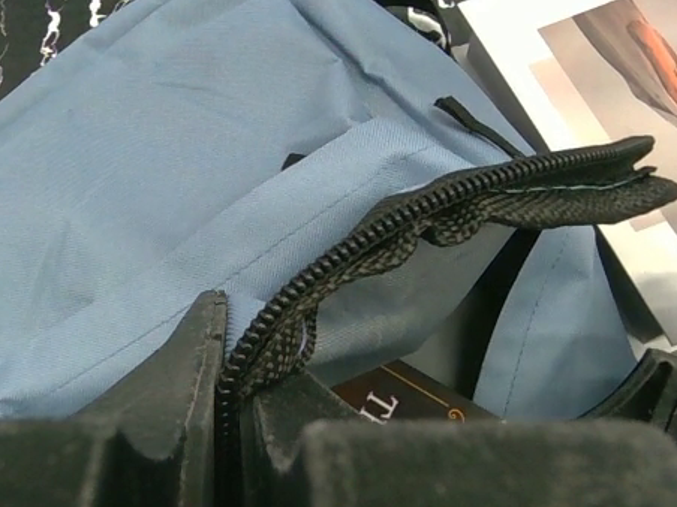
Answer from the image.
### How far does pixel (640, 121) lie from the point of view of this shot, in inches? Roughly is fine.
About 14 in.

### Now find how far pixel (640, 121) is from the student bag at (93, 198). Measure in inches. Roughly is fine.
About 12 in.

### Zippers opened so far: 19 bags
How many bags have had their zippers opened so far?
So far, 19 bags have had their zippers opened.

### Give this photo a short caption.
Gripper holding a bag's zipper edge

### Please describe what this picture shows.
A dark gripper is pinching the black zipper edge of an open light blue fabric bag, with a dark brown item showing inside and a pale printed item lying nearby.

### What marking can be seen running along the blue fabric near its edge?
A line of stitching

